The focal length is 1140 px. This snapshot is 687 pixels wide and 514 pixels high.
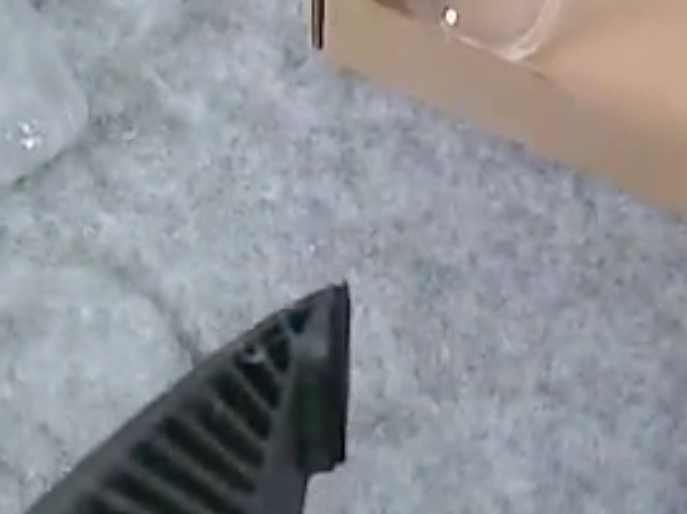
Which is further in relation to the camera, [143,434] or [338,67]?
[338,67]

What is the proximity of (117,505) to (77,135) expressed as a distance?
0.183 m

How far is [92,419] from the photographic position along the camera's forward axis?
261 millimetres

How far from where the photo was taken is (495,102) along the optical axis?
24.8 centimetres

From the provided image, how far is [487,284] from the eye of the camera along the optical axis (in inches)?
10.61

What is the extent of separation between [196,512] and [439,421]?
0.166 meters

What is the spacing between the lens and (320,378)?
124mm

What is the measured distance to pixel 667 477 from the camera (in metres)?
0.263

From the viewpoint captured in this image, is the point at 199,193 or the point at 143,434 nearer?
the point at 143,434

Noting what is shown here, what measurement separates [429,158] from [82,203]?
80 mm

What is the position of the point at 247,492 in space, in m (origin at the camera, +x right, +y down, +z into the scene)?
(-0.008, 0.021, 0.107)

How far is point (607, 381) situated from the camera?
0.875 feet

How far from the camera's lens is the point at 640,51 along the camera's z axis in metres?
0.279

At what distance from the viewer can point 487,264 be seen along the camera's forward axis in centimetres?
27.0

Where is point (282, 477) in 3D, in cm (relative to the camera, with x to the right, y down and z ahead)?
(-0.6, 2.1, 11.4)

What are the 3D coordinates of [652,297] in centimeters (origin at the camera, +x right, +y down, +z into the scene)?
(7.4, 1.0, 27.1)

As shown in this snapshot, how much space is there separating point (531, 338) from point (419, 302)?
28 millimetres

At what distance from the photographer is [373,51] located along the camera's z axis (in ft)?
0.817

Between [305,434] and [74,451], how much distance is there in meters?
0.148

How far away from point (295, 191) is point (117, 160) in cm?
4.1

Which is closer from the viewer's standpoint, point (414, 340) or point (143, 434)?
point (143, 434)
